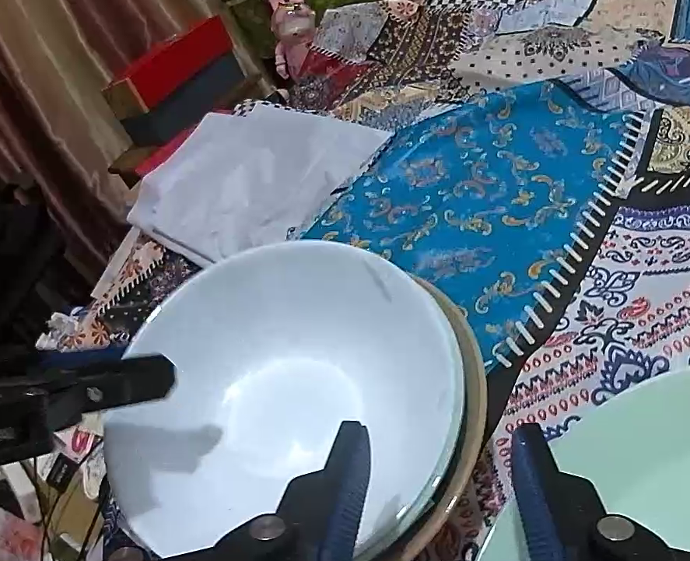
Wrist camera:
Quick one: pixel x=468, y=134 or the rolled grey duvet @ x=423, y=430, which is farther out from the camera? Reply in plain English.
This photo doesn't show any rolled grey duvet.

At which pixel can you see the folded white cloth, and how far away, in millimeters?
x=248, y=180, 706 mm

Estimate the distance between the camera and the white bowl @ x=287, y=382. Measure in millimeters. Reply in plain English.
I'd estimate 209 mm.

